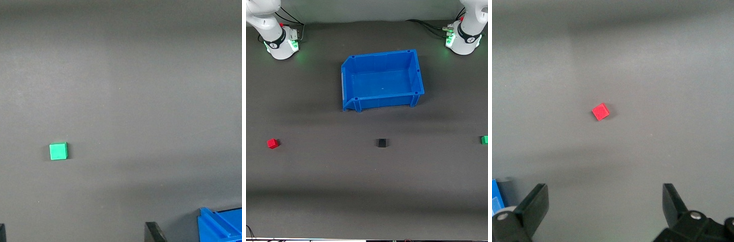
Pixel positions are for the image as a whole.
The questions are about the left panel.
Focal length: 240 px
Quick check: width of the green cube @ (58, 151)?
About 4.1 cm.
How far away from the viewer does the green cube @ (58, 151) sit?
About 54.1 cm.
